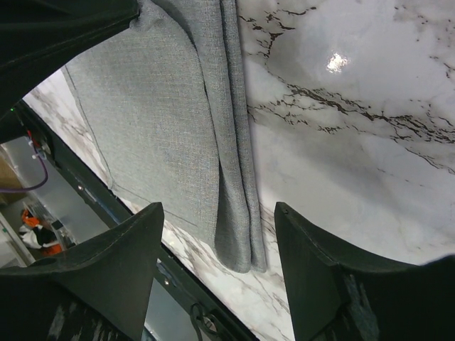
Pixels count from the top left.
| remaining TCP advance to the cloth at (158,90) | 11.1 cm |
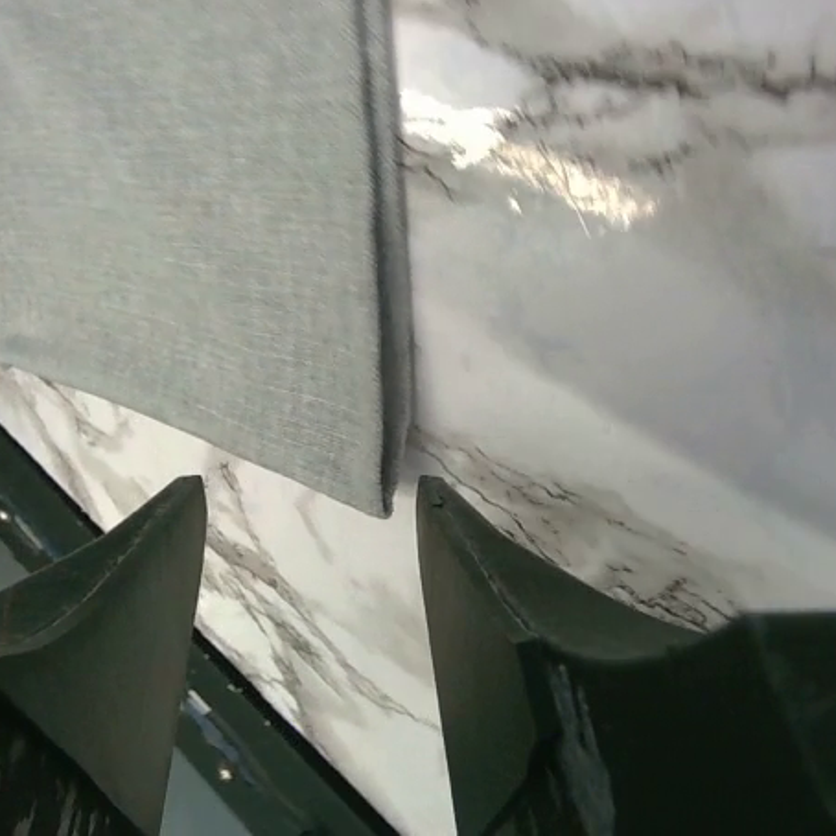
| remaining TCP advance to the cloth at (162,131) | 13.2 cm |
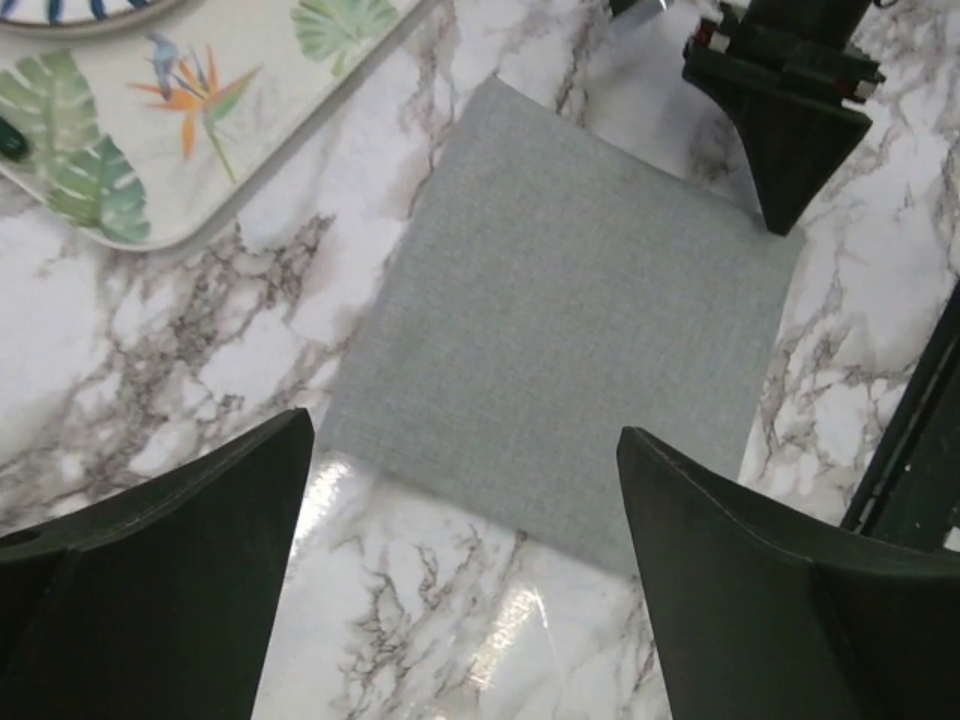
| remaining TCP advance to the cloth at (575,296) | 19.3 cm |
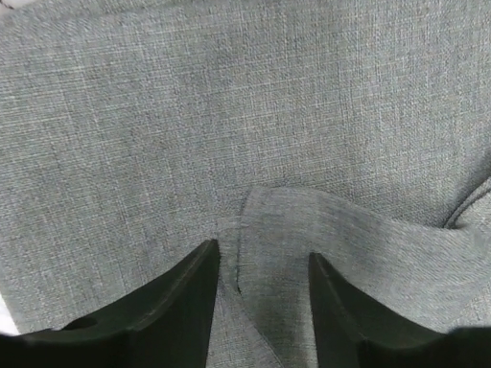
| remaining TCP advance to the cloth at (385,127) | 4.6 cm |
